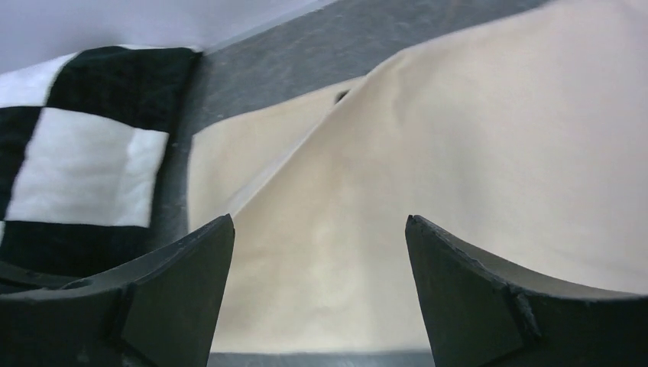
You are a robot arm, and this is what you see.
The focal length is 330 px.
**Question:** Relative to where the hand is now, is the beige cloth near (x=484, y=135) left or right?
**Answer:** right

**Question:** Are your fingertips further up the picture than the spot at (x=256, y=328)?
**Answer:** yes

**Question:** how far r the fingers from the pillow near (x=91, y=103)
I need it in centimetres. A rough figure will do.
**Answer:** 43 centimetres

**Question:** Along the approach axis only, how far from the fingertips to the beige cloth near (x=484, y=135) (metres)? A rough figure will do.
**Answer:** 0.17 metres

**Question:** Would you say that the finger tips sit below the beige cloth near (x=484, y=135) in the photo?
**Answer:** yes

